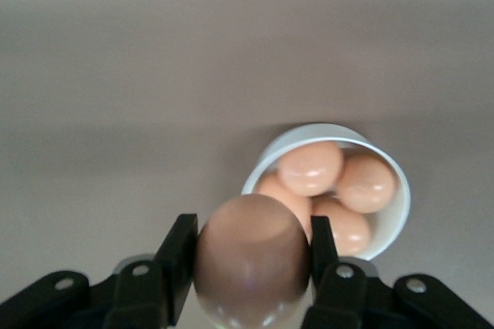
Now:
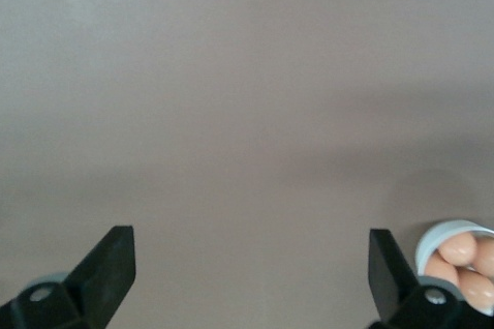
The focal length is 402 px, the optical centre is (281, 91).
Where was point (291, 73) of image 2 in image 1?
out of view
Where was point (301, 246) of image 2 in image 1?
[70, 156]
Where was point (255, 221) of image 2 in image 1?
out of view
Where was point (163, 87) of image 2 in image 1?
out of view
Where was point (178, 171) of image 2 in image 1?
out of view
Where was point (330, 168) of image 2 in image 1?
[101, 27]
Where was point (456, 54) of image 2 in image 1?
out of view
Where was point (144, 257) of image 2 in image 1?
out of view
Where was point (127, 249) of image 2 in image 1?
on the gripper
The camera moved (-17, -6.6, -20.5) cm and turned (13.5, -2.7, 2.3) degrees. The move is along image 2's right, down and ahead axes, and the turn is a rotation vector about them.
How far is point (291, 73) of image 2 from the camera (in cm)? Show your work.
In image 1: out of view, so can't triangulate
Estimated depth ≈ 46.8 cm
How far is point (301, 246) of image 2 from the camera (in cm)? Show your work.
In image 1: (70, 156)
Lens distortion: small
Corrected for the turn = (70, 156) rotated by (-13.5, 2.7, -2.3) degrees = (85, 265)
Shift in x = 85 − 301 = -216 px
Pixels from centre = 85 − 281 = -196 px
Depth = (focal length × move right − pixels from centre × move ahead) / shift = (402 × (-17) − (-196) × (-20.5)) / (-216) = (-6834 − 4018) / (-216) = -10852 / (-216) = 50.2 cm
